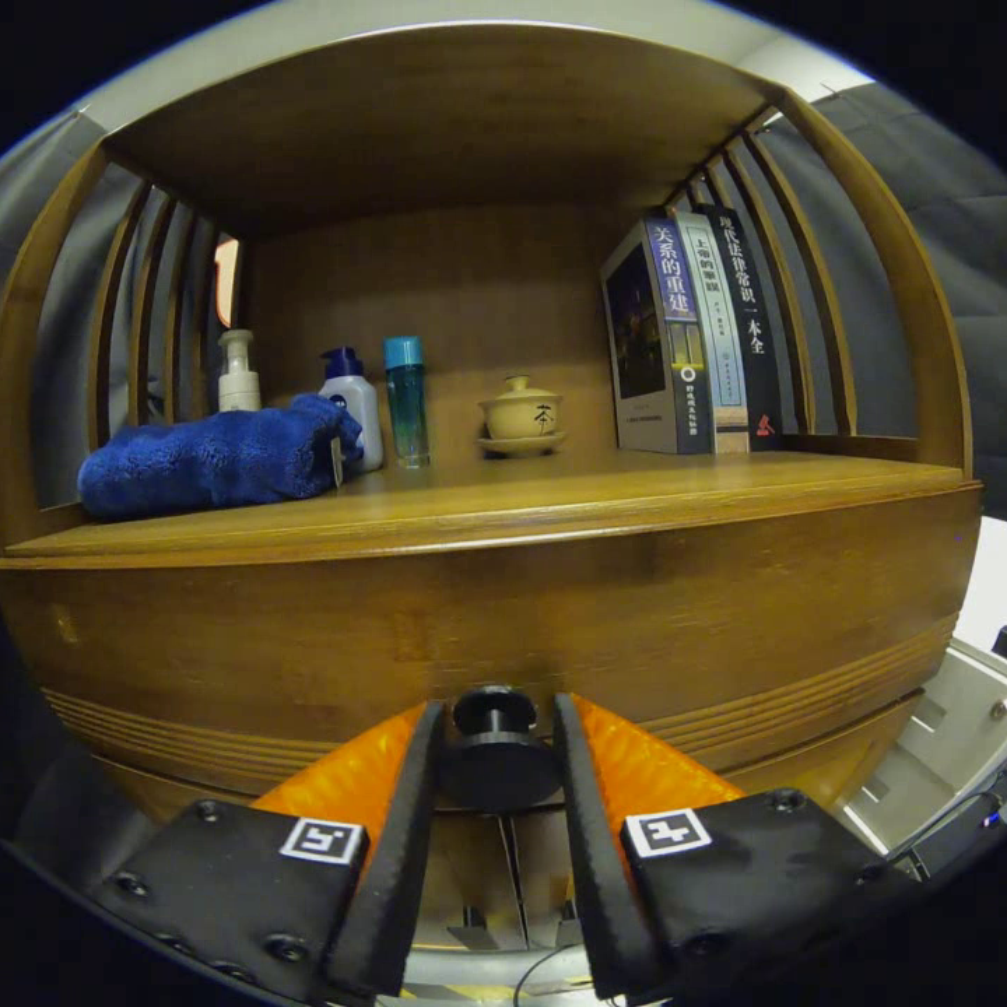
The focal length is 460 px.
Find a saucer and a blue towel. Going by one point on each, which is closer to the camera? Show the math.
Saucer: at (512, 445), depth: about 41.8 cm
Blue towel: at (232, 459), depth: about 20.6 cm
Compare the depths: 20.6 < 41.8
Answer: blue towel
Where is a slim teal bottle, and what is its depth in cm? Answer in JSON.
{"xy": [400, 347], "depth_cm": 38.8}
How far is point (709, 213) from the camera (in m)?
0.283
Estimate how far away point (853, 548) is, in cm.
14.6
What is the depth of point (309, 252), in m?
0.424
